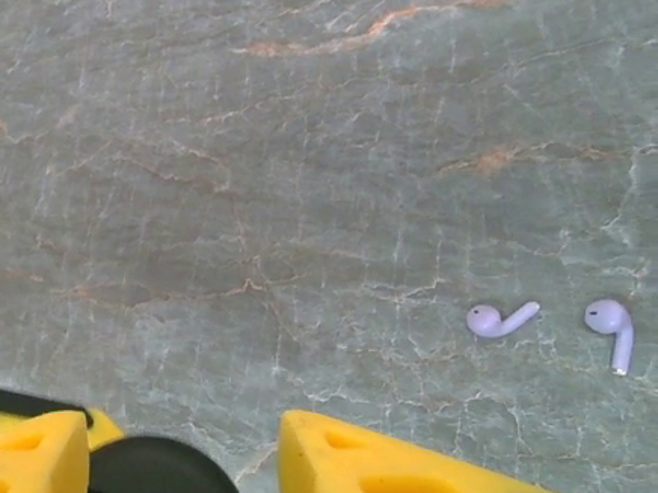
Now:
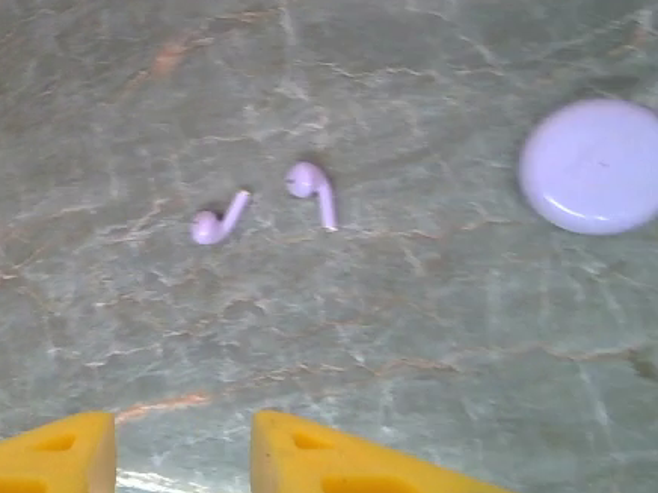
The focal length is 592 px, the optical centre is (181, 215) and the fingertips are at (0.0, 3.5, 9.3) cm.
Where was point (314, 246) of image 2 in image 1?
[593, 381]
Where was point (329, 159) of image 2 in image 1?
[637, 308]
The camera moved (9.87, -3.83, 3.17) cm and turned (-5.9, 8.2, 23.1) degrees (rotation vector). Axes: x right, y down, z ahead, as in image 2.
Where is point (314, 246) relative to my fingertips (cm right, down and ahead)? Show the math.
In image 1: (593, 381)
Lens distortion: small
With the camera's turn undone = (593, 381) rotated by (5.9, -8.2, -23.1) degrees = (493, 166)
Shift in x = 493 - 314 = 179 px
Pixels from centre = 493 - 181 = 312 px
Depth = (focal length × move right - pixels from centre × move ahead) / shift = (592 × 9.87 - 312 × 3.17) / 179 = (5843.04 - 989.04) / 179 = 4854 / 179 = 27.1 cm
Right of the camera = (x - centre x) × depth / focal length = (314 - 181) × 27.1 / 592 = 6.1 cm
Down from the camera = (y - centre y) × depth / focal length = (246 - 215) × 27.1 / 592 = 1.4 cm
Offset = (right, down, depth) - fingertips = (6.1, 1.4, 27.1) - (0.0, 3.5, 9.3) = (6.1, -2.1, 17.8) cm
If I closed now, would that point be between the fingertips? no
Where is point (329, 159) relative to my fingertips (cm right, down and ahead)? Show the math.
In image 1: (637, 308)
Lens distortion: small
With the camera's turn undone = (637, 308) rotated by (5.9, -8.2, -23.1) degrees = (506, 89)
Shift in x = 506 - 329 = 177 px
Pixels from centre = 506 - 181 = 325 px
Depth = (focal length × move right - pixels from centre × move ahead) / shift = (592 × 9.87 - 325 × 3.17) / 177 = (5843.04 - 1030.25) / 177 = 4812.79 / 177 = 27.2 cm
Right of the camera = (x - centre x) × depth / focal length = (329 - 181) × 27.2 / 592 = 6.8 cm
Down from the camera = (y - centre y) × depth / focal length = (159 - 215) × 27.2 / 592 = -2.6 cm
Offset = (right, down, depth) - fingertips = (6.8, -2.6, 27.2) - (0.0, 3.5, 9.3) = (6.8, -6.1, 17.9) cm
If I closed now, would that point be between the fingertips? no
